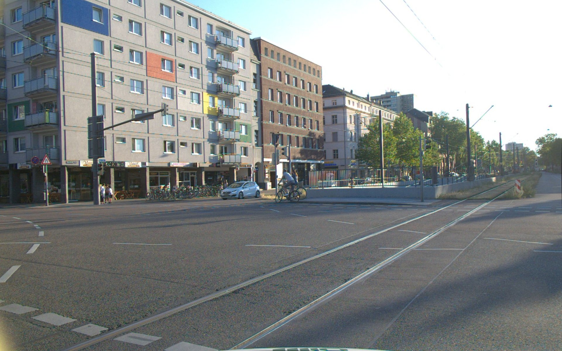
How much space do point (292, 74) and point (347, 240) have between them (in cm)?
6633

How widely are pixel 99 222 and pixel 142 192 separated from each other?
119ft

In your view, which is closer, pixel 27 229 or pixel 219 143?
pixel 27 229

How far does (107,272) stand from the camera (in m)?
7.81

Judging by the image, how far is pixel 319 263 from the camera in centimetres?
827

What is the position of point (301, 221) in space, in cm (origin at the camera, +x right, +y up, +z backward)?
(53, -153, -1536)

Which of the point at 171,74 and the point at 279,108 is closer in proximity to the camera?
the point at 171,74

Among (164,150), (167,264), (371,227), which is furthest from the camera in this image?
(164,150)

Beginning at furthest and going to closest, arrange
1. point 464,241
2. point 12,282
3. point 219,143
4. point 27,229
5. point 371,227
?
point 219,143 > point 27,229 > point 371,227 > point 464,241 > point 12,282

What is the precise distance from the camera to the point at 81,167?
45012 mm

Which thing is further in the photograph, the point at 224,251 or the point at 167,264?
the point at 224,251

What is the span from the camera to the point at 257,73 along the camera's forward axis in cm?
6718

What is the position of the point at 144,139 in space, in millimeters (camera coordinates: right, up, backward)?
(-14347, 3172, -48019)

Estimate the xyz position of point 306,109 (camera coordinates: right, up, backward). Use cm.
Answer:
(361, 1011, -7990)

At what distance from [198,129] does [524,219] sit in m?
44.8

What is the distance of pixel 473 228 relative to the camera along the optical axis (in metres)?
12.6

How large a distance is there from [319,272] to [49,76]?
3871 cm

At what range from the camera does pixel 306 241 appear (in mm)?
10987

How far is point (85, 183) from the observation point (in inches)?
1974

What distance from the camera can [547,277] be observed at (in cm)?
664

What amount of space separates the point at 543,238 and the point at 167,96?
4564 cm

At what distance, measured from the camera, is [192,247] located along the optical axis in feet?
34.1

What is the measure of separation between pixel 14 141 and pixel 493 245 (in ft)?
146
